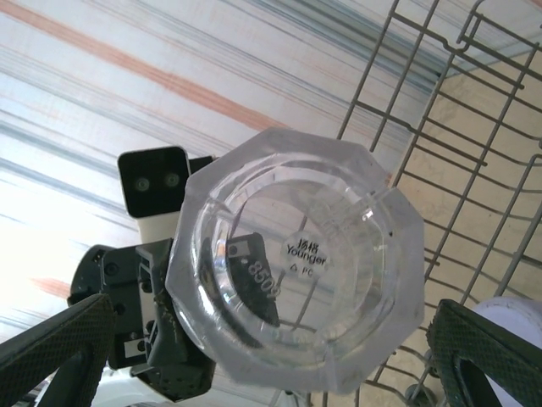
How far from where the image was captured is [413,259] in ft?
0.272

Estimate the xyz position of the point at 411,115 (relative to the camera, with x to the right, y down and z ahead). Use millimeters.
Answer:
(321, -193, 749)

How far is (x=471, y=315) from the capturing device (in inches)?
3.18

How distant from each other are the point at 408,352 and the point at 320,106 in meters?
0.511

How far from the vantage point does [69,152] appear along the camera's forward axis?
72.0 cm

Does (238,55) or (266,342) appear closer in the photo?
(266,342)

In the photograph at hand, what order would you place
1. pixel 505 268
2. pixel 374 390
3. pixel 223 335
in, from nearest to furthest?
pixel 223 335 → pixel 505 268 → pixel 374 390

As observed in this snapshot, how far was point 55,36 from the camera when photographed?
68.2cm

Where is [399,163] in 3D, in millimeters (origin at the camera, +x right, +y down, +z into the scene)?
(291, -85, 743)

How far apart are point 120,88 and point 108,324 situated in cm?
73.3

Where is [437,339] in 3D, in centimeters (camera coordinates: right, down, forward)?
(4.6, 3.8, 9.1)

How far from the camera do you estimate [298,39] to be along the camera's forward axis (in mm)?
714

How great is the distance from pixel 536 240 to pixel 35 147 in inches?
34.64

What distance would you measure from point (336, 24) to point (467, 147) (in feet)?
1.233

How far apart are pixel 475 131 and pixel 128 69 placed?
0.673m

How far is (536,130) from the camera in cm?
40.9

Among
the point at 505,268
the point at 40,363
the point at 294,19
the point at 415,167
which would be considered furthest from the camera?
the point at 294,19

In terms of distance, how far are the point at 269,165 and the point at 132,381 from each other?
1.070ft

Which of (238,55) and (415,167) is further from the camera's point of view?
(238,55)

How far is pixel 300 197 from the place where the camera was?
3.60 inches

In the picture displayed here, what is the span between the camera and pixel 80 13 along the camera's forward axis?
0.680 meters

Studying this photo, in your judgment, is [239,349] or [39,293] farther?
[39,293]

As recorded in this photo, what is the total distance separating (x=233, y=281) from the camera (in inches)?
3.45
